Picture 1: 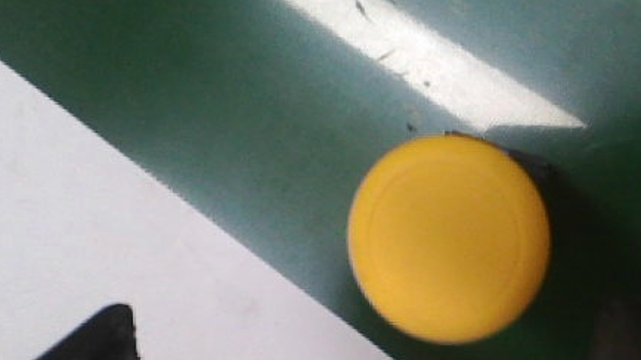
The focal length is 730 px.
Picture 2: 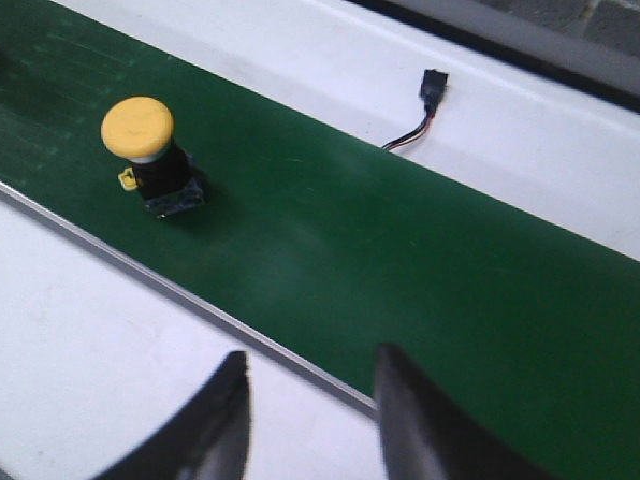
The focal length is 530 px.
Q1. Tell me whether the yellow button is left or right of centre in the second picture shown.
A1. left

